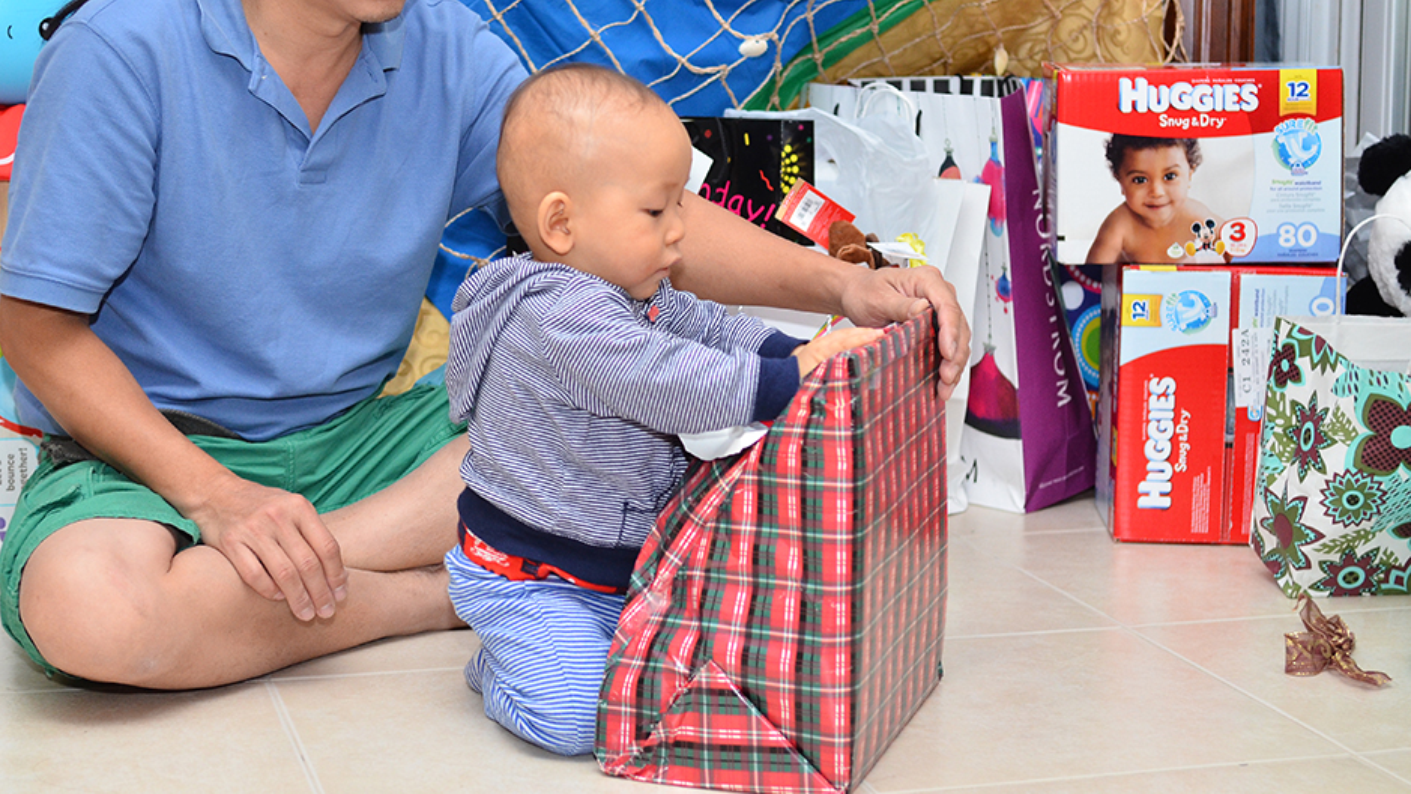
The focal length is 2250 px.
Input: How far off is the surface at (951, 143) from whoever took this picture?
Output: approx. 2.38 m
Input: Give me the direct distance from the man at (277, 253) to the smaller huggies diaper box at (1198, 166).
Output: approx. 0.92 m
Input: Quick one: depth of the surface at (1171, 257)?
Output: approx. 2.23 m
